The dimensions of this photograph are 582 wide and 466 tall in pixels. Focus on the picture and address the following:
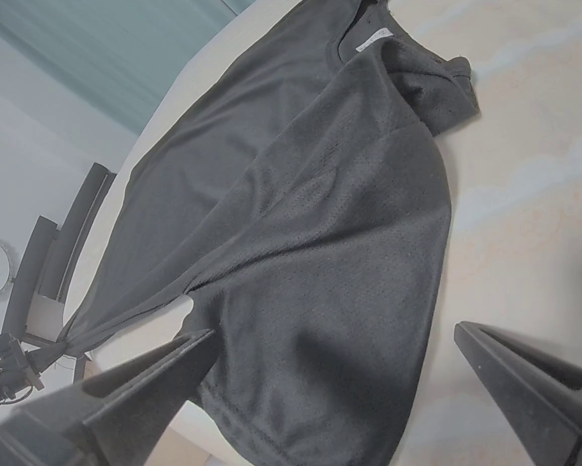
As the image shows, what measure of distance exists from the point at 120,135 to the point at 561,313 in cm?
300.8

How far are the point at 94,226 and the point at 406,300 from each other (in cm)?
103.4

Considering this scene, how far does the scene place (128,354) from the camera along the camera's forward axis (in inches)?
9.63

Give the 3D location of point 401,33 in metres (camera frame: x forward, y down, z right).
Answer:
(0.150, -0.149, 0.080)

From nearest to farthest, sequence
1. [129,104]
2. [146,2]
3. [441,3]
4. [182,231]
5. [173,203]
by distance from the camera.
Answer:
[441,3] < [182,231] < [173,203] < [146,2] < [129,104]

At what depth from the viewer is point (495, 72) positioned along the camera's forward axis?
0.313 feet

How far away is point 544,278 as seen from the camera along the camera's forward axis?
0.061m

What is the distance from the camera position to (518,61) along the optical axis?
86 mm

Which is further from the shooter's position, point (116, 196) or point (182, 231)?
point (116, 196)

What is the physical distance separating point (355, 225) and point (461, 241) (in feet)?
0.146

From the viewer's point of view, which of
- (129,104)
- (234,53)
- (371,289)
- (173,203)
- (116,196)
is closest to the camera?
(371,289)

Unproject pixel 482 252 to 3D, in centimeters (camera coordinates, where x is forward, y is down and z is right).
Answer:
(8.0, 0.9, 7.0)

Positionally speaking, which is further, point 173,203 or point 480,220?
point 173,203

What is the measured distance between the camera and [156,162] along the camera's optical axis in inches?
18.47

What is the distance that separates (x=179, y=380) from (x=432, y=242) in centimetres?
10.3

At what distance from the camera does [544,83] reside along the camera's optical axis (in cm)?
7.5

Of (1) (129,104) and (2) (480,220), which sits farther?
(1) (129,104)

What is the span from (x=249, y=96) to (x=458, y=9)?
22.8 centimetres

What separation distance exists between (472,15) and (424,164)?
0.464 feet

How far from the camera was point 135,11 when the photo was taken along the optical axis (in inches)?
48.78

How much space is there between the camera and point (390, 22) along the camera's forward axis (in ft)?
0.543

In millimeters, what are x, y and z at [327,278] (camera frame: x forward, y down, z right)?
(113, 20, 16)

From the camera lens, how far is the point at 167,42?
1450 millimetres
